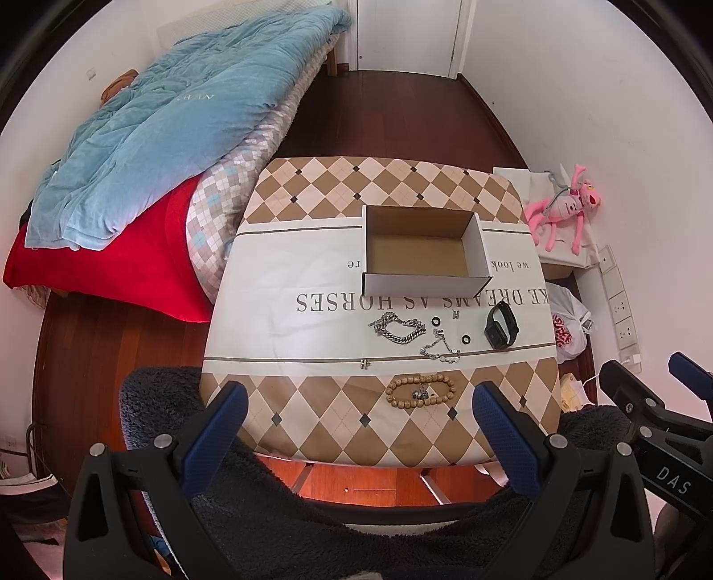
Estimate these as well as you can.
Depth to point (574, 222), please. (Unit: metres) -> Its depth is about 0.741 m.
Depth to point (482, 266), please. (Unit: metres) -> Its depth is about 0.370 m.
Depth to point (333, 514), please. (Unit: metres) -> Its depth is about 0.318 m.
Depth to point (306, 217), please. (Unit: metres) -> Its depth is about 0.472 m.
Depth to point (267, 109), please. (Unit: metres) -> Its depth is about 0.554 m.
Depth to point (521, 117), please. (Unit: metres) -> Its depth is about 1.024 m.
